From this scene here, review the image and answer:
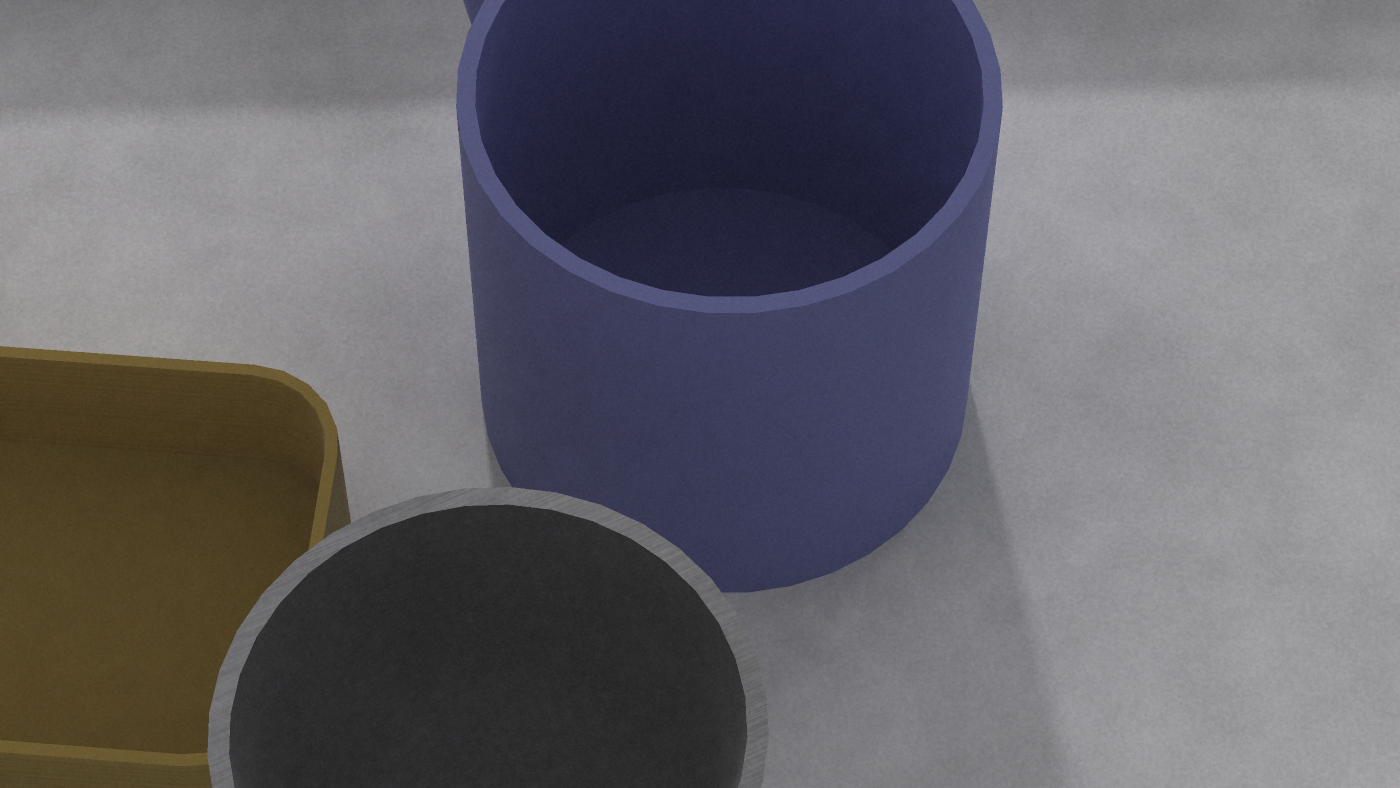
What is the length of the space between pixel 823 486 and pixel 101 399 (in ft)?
0.412

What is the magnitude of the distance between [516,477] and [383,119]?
8.7 cm

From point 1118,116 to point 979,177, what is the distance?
0.394 feet

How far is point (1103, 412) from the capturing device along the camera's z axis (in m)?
0.631

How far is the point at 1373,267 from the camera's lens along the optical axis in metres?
0.649

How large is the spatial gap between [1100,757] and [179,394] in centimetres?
16.7

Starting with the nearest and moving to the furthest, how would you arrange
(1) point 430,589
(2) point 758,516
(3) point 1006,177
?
1. (1) point 430,589
2. (2) point 758,516
3. (3) point 1006,177

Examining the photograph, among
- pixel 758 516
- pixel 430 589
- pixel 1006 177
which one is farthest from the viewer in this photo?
pixel 1006 177

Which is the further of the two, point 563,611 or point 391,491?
point 391,491

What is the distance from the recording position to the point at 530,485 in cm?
61.2

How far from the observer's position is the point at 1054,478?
0.623 metres

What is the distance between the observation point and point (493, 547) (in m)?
0.524

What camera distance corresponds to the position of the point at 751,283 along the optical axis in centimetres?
64.1

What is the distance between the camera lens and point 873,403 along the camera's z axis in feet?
1.881

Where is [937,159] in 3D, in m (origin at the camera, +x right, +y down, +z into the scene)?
(0.041, -0.040, 0.608)

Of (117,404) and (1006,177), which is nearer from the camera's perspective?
(117,404)

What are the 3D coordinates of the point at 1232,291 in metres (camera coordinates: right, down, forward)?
(0.096, -0.019, 0.646)

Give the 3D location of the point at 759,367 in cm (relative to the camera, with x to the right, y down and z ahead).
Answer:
(0.9, -0.4, 55.3)

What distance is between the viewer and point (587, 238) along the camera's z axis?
64.6 cm

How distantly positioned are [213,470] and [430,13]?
110mm

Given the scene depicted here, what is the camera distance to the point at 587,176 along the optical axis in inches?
25.04

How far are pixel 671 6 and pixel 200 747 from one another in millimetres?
148

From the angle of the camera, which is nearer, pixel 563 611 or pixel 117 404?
pixel 563 611
